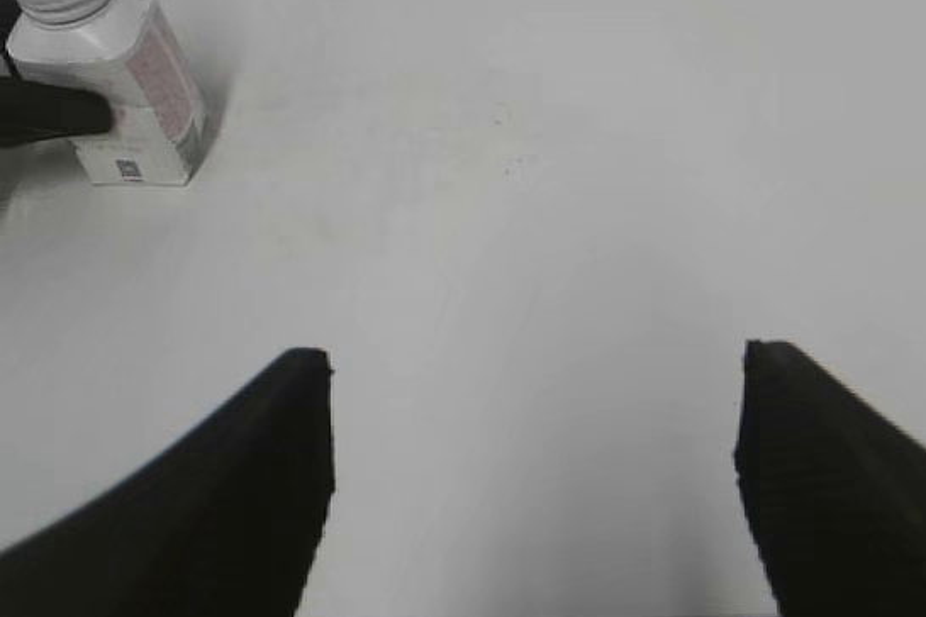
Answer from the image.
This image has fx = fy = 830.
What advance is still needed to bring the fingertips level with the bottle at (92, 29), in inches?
11.2 in.

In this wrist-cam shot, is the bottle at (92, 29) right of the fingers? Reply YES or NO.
NO.

